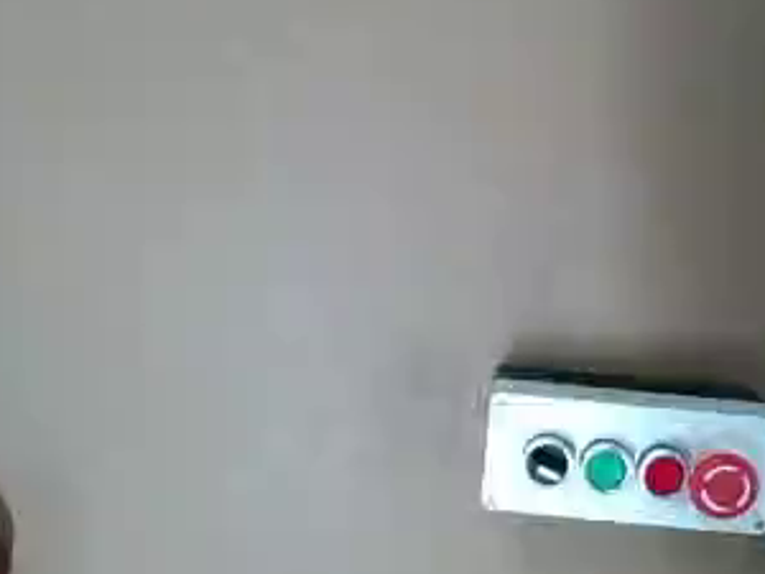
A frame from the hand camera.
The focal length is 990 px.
Prompt: For a person standing where the camera is and facing the same way, which hand, right or left, is nearer to the red button at (725, 478)?
Response: right

Prompt: If this photo were printed across a two-page spread, which page would the red button at (725, 478) be on, right or left?
Response: right

Prompt: Should a planner that only sees the left half of the picture be able to grasp the green button at (605, 465)?
Response: no

